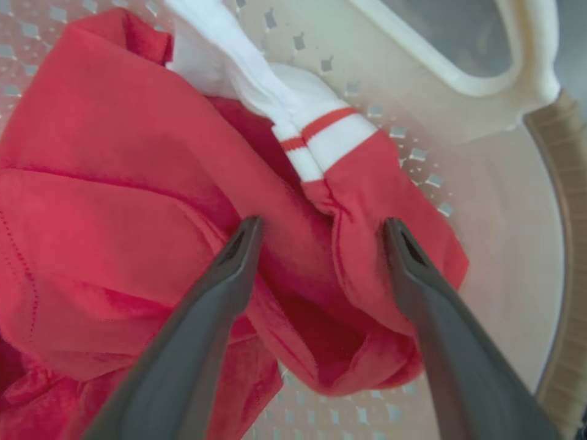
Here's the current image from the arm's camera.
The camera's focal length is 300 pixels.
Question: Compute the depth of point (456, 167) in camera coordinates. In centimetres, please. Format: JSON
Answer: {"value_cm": 10.9}

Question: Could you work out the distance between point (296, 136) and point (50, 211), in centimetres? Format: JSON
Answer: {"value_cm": 10.1}

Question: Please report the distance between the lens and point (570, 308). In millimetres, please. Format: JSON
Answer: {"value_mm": 80}

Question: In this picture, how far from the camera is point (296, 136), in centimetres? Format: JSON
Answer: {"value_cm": 10.1}

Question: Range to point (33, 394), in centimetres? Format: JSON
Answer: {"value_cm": 15.3}

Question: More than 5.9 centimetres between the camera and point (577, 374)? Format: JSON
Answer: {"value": true}

